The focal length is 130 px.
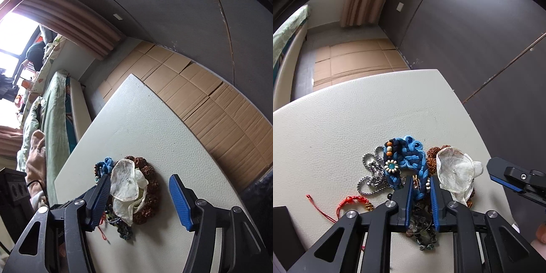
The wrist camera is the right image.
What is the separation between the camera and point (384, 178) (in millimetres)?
131

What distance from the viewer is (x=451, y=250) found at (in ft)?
0.382

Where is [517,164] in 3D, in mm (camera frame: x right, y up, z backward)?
(474, -114, -414)

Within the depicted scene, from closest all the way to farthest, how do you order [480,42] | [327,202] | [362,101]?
[327,202] < [362,101] < [480,42]

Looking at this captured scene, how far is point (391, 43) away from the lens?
97.2 cm

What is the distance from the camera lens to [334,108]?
0.478ft

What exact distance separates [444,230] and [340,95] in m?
0.188

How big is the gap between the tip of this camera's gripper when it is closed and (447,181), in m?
0.030

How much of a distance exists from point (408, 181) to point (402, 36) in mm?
1115

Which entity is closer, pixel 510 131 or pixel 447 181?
pixel 447 181

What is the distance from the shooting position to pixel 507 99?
0.397 metres

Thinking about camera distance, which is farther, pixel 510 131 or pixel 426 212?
pixel 510 131

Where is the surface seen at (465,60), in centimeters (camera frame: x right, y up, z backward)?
(25.7, 36.8, -49.7)

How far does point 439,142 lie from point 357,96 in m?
0.130

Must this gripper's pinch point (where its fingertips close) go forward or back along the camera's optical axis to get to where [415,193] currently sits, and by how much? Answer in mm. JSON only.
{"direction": "back", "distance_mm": 18}

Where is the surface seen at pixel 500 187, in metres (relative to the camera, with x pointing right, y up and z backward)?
(0.163, -0.090, -0.177)

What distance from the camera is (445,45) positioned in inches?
21.84

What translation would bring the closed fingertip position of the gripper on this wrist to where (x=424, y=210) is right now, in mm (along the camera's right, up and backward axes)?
(4, -34, 6)

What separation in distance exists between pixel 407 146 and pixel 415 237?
10.6 centimetres

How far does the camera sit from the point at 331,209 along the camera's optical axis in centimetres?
10.3

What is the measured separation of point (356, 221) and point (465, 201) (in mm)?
118

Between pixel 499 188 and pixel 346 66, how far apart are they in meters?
0.994

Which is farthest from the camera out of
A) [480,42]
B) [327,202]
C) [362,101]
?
[480,42]

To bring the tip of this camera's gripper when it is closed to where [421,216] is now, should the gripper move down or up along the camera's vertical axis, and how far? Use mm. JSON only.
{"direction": "down", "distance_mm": 40}

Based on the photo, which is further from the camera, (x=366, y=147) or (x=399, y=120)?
(x=399, y=120)

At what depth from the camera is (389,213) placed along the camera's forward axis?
69mm

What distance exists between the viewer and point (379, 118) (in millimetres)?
161
